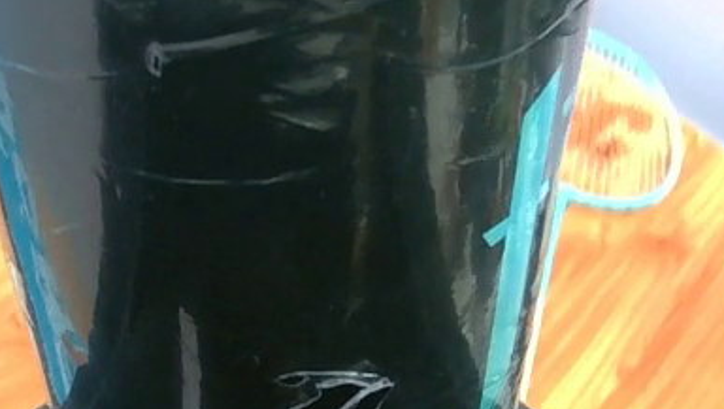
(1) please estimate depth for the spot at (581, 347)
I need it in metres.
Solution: Its depth is about 0.590 m.
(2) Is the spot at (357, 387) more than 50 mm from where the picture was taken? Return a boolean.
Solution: True
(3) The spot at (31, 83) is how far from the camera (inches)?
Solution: Maybe 2.7 in.
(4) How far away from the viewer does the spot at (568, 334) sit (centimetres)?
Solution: Its depth is about 59.4 cm.
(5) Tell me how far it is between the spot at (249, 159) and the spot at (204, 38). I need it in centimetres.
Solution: Around 1.1 cm, point to point.
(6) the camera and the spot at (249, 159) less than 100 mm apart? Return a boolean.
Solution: True
